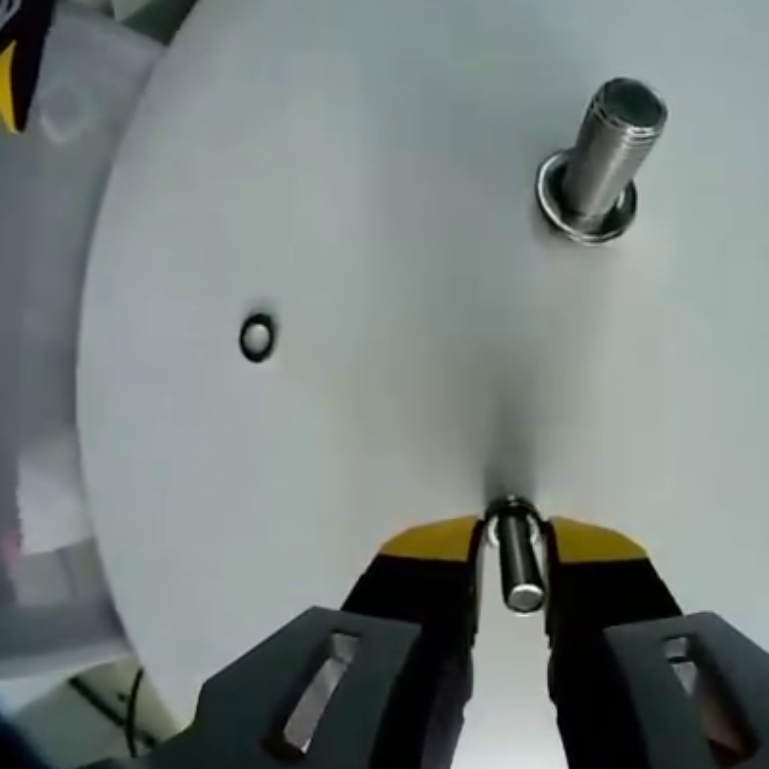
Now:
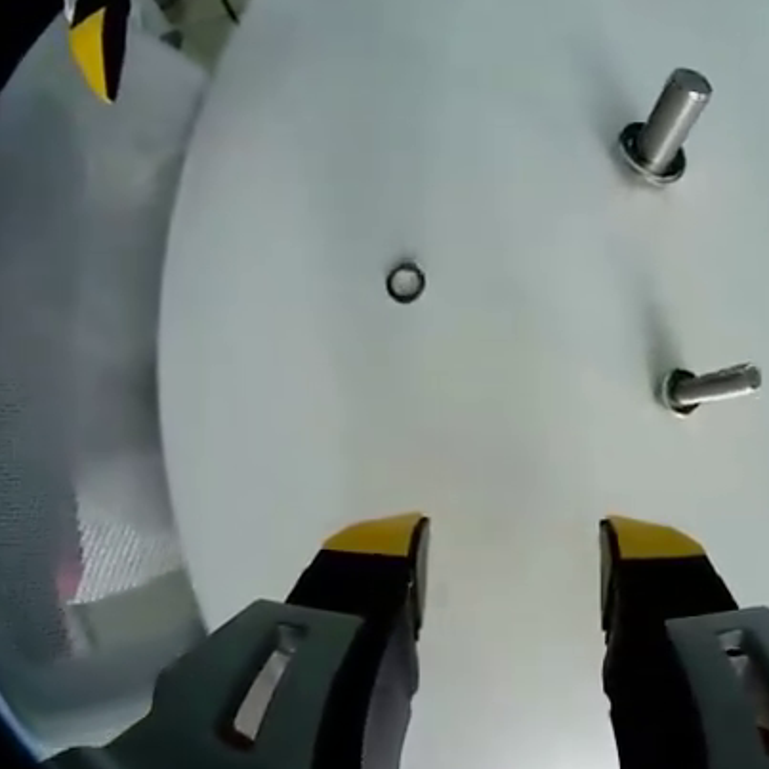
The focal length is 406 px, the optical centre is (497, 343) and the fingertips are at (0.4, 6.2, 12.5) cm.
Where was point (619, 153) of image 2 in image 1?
[539, 203]
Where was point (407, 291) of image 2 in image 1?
[256, 348]
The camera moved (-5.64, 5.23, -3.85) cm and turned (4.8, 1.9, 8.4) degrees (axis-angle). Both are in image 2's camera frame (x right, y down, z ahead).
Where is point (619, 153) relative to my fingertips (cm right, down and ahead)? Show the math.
Same point in image 1: (539, 203)
Lens distortion: too large to triangulate
Depth by eye ≈ 19.3 cm
Right of the camera ≈ 6.5 cm
Down from the camera ≈ -10.2 cm
From the fingertips = (right, down, depth) - fingertips = (6.5, -10.2, 19.3) - (0.4, 6.2, 12.5) = (6.1, -16.4, 6.8) cm
Is that point where the fingertips would close? no
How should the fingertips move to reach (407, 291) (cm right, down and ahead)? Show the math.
Same point in image 1: (256, 348)
Lens distortion: too large to triangulate
Depth by eye ≈ 17.5 cm
Right of the camera = (x - centre x) * depth / focal length = (407 - 497) * 17.5 / 406 = -3.9 cm
Down from the camera = (y - centre y) * depth / focal length = (291 - 343) * 17.5 / 406 = -2.2 cm
From the fingertips = (right, down, depth) - fingertips = (-3.9, -2.2, 17.5) - (0.4, 6.2, 12.5) = (-4.3, -8.4, 5.0) cm
Is that point where the fingertips would close? no
